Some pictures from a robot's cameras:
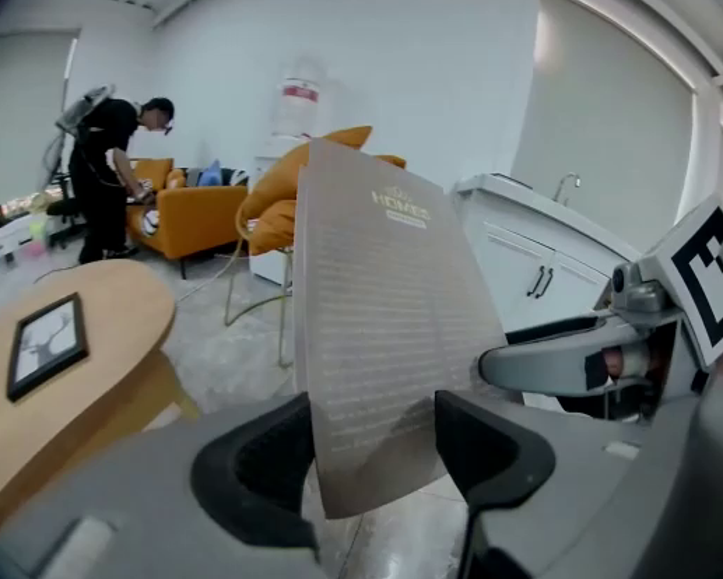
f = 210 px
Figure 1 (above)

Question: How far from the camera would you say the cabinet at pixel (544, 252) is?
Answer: 56.9 centimetres from the camera.

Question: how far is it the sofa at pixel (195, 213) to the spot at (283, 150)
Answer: approx 69.5 centimetres

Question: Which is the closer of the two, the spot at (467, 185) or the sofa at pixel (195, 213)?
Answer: The spot at (467, 185) is the nearer one.

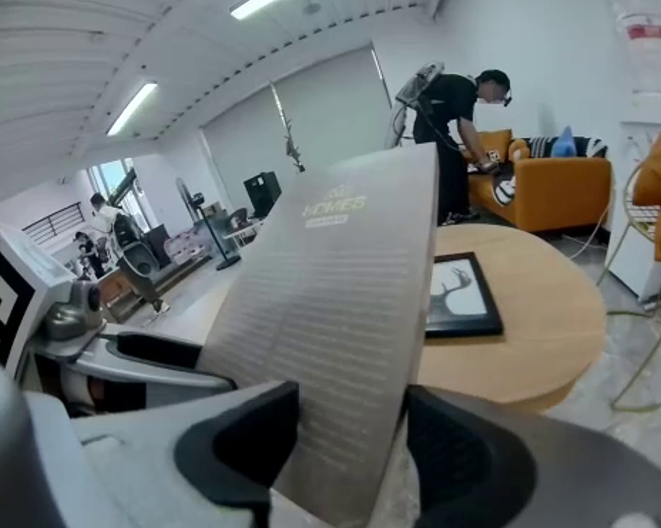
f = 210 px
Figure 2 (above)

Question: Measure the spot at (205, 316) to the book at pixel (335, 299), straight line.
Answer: Approximately 63.5 centimetres.

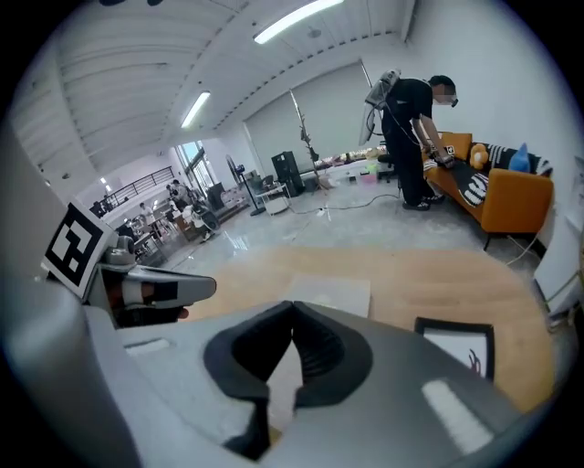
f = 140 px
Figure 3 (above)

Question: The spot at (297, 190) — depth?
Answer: The spot at (297, 190) sits about 354.3 centimetres away.

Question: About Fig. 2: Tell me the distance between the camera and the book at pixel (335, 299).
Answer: Roughly 11.1 centimetres.

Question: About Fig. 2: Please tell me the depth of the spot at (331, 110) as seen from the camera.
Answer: Approximately 337.9 centimetres.

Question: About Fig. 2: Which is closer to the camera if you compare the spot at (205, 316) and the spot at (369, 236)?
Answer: Pretty sure it's the spot at (369, 236).

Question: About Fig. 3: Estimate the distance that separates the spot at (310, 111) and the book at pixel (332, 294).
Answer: About 408.0 centimetres apart.

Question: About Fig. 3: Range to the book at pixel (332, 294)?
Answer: Its depth is about 26.3 centimetres.

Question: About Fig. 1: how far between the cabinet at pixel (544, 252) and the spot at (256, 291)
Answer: About 146.0 centimetres, straight-line.

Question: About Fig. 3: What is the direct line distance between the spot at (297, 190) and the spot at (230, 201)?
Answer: I'd say 259.3 centimetres.

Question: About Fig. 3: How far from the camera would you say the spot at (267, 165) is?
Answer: It's roughly 426.2 centimetres from the lens.

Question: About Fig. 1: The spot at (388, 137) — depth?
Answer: Roughly 99.5 centimetres from the viewpoint.

